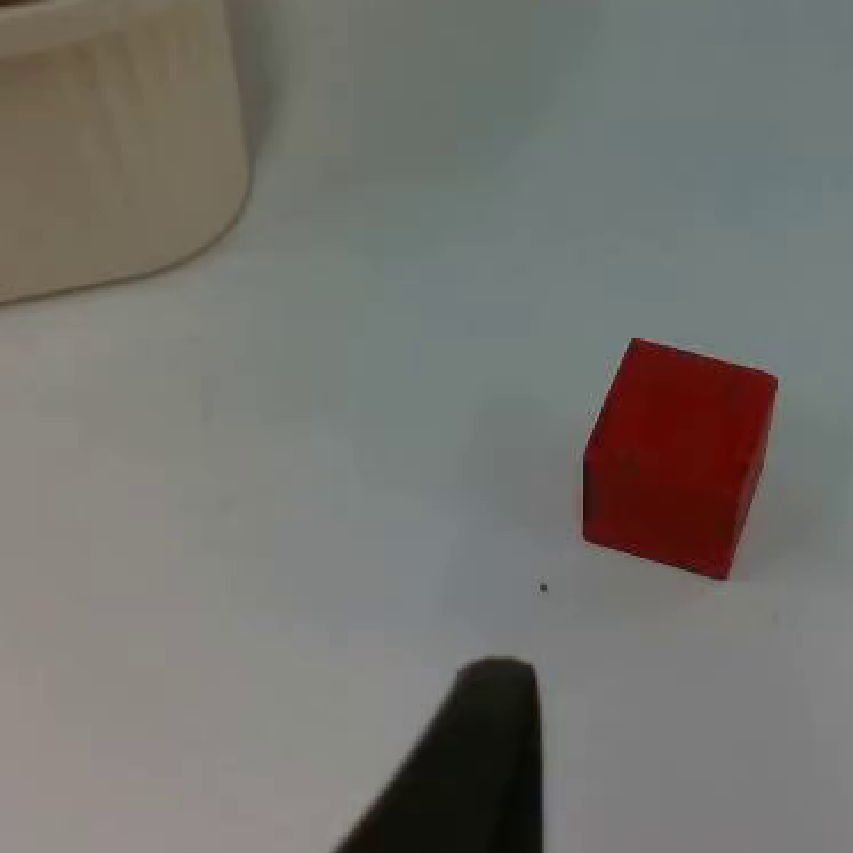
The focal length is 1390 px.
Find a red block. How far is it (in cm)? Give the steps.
Pixel: (678, 453)
Opposite edges: (645, 557), (704, 355)
Apparent size = √((704 - 645)² + (557 - 355)²) = 210 px
Actual size ≈ 6.6 cm
Depth = focal length · actual size / apparent size = 1390 · 6.6 / 210 = 43.7 cm
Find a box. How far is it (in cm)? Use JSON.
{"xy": [33, 133], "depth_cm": 45.4}
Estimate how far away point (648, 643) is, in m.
0.424
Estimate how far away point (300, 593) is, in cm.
43.6
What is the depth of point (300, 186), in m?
0.564
